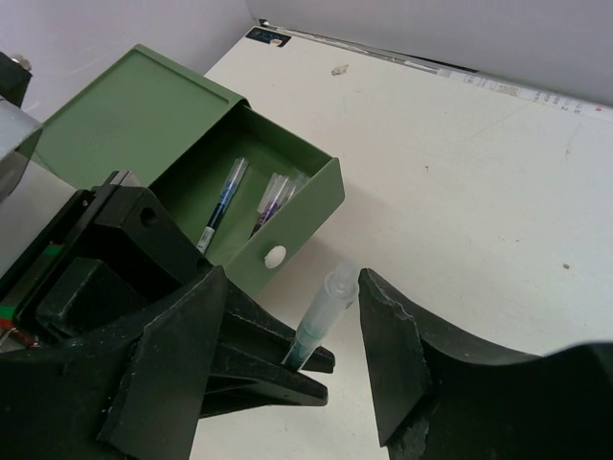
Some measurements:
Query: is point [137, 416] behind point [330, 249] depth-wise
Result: No
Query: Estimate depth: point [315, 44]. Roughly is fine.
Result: Roughly 71 centimetres
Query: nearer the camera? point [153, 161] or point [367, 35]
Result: Point [153, 161]
